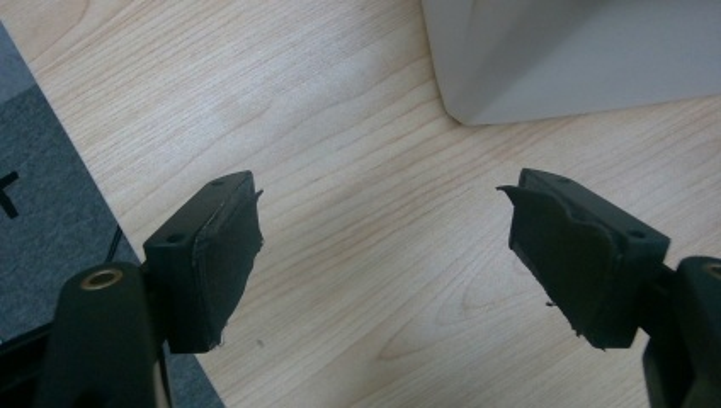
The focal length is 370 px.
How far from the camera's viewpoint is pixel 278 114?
17.1cm

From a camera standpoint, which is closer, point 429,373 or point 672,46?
point 672,46

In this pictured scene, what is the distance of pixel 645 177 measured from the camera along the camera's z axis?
0.179m

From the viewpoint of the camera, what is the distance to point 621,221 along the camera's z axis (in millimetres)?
76

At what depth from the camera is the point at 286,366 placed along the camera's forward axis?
165mm

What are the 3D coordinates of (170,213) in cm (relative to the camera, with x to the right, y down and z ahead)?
(-8.6, 0.4, 16.6)

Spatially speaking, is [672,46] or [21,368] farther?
[672,46]

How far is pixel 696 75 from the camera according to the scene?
0.142m

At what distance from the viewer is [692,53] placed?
0.119 m

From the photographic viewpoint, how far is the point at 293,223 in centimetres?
16.9

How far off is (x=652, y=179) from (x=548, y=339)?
0.307 ft

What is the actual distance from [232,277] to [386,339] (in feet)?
0.329

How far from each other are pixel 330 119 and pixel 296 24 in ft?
0.160

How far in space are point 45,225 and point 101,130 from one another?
29.86 inches

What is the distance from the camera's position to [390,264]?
17.0 centimetres

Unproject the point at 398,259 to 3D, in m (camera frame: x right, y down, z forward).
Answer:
(0.017, 0.025, 0.170)

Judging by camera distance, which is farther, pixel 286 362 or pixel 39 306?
pixel 39 306

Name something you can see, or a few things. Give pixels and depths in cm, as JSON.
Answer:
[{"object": "box", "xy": [577, 58], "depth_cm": 11.0}]
